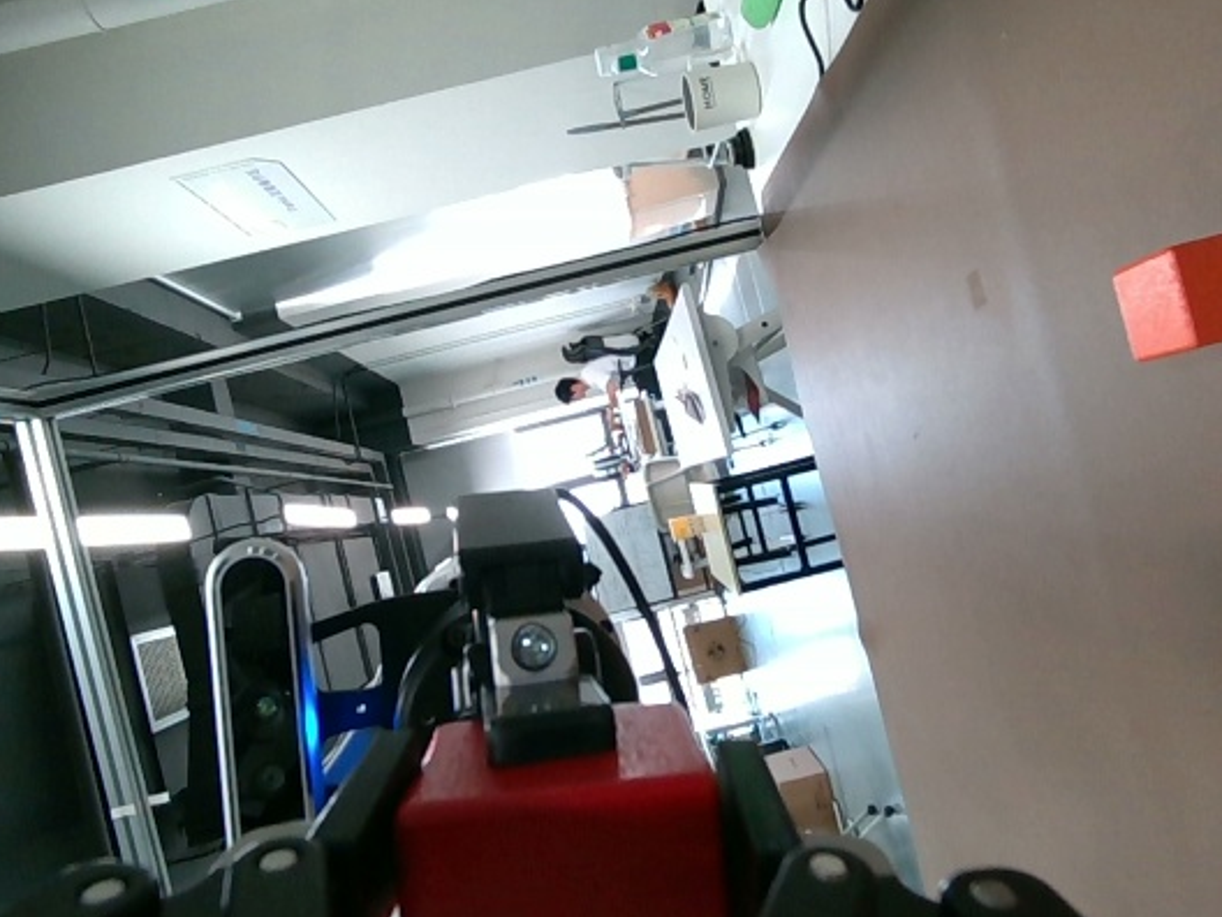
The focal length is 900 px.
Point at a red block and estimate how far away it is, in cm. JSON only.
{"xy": [1213, 290], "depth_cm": 41.8}
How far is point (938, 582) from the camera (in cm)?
101.1
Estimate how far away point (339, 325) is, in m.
1.368
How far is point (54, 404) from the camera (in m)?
1.385
